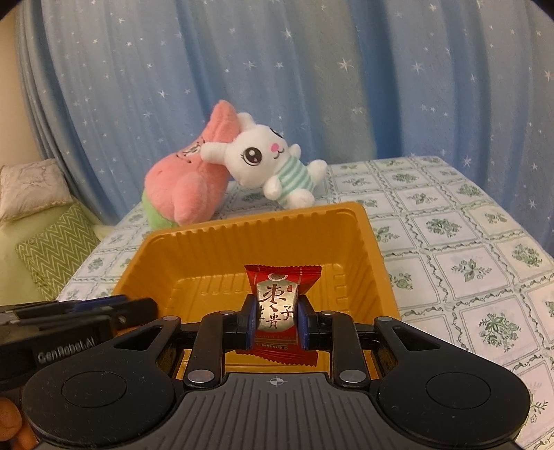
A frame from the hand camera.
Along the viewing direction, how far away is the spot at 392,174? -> Roughly 474 millimeters from the viewpoint.
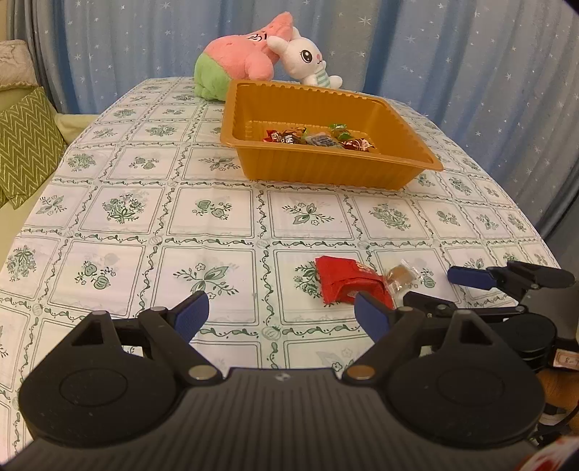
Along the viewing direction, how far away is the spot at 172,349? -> Roughly 68 millimeters from the viewpoint.
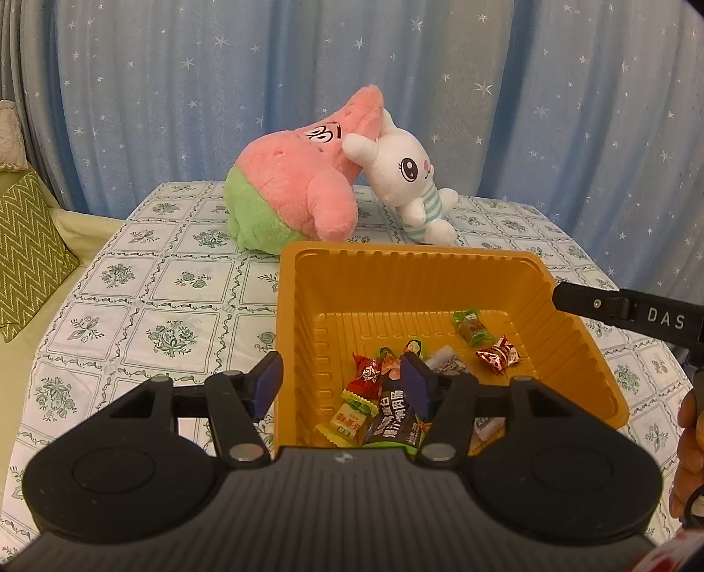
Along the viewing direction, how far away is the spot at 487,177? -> Roughly 686 millimeters from the viewpoint.
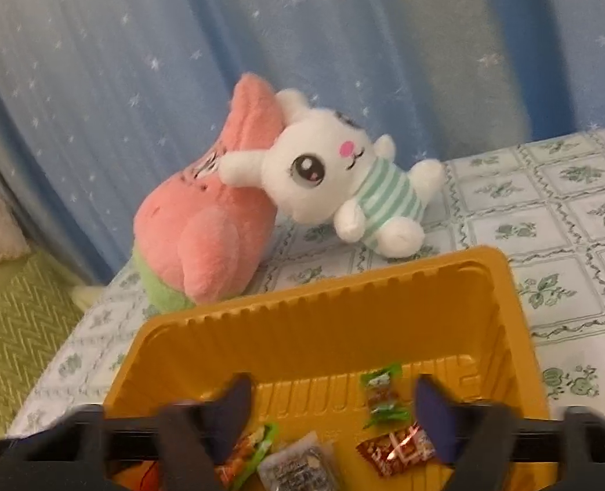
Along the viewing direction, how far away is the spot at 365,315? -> Roughly 271 millimeters from the viewpoint.
